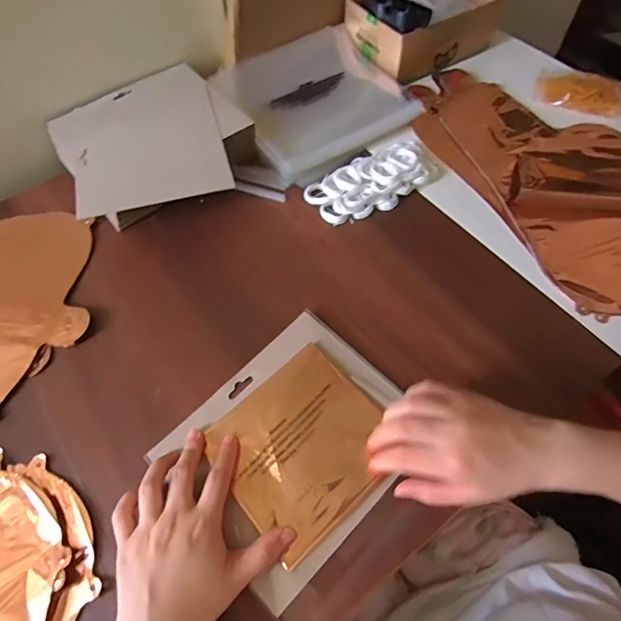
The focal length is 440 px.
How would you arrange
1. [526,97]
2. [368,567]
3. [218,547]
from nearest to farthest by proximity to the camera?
[218,547] → [368,567] → [526,97]

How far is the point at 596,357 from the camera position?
0.409m

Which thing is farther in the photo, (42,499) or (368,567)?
(368,567)

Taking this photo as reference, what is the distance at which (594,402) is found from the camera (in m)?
0.384

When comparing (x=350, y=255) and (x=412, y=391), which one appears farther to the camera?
(x=350, y=255)

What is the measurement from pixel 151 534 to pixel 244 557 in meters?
0.070

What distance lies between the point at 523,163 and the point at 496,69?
18.3 centimetres

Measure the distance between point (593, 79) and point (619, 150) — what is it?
0.110 meters

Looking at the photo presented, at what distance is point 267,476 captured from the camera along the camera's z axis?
35.3 cm

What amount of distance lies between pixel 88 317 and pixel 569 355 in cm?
46.5

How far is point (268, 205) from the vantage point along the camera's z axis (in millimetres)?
507

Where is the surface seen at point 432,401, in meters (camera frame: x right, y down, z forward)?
(0.091, 0.068, 0.326)

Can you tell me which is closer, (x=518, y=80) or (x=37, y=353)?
(x=37, y=353)

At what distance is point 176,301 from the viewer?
447 millimetres

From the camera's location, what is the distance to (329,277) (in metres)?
0.450

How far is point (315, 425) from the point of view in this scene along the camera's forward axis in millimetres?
370

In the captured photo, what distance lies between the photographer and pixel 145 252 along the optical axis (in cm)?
48.0

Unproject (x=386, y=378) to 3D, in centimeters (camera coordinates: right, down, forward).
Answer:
(6.9, 6.2, 39.8)

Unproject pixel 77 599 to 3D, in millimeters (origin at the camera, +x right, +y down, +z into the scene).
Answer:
(-172, 213, 315)

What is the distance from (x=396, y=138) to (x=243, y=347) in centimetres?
34.1

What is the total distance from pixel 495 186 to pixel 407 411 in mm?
328

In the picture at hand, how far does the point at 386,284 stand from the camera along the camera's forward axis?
446 mm

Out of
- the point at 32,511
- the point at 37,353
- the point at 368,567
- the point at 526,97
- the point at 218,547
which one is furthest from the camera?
the point at 526,97
